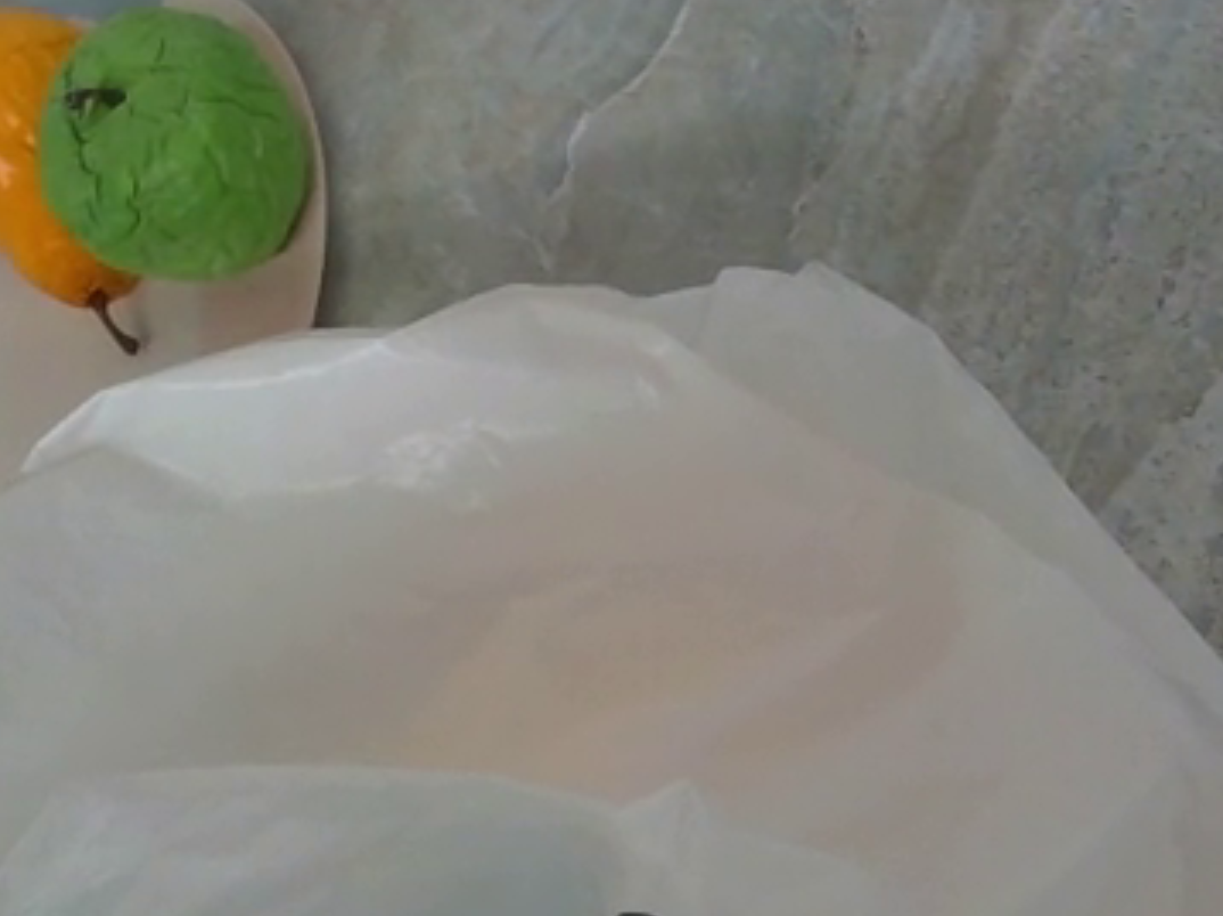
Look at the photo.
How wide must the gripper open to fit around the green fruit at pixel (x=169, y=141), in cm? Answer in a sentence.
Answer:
In reality, the green fruit at pixel (x=169, y=141) is 6.9 cm wide.
